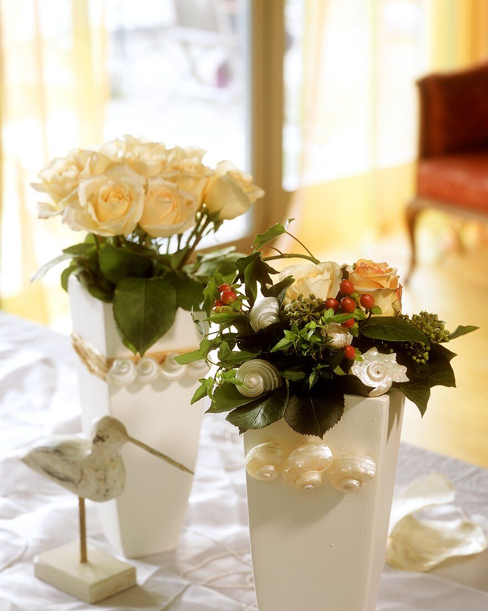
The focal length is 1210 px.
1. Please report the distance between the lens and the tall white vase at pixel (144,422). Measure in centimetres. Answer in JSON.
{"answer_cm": 110.2}
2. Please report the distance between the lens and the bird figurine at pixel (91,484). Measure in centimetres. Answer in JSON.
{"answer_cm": 104.5}
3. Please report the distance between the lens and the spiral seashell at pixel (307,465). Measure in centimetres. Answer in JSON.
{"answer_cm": 88.3}
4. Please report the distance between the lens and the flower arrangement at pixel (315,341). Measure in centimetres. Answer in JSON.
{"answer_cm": 86.6}
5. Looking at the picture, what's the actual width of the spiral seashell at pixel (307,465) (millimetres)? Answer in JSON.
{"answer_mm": 41}
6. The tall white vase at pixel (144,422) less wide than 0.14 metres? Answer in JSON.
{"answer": true}
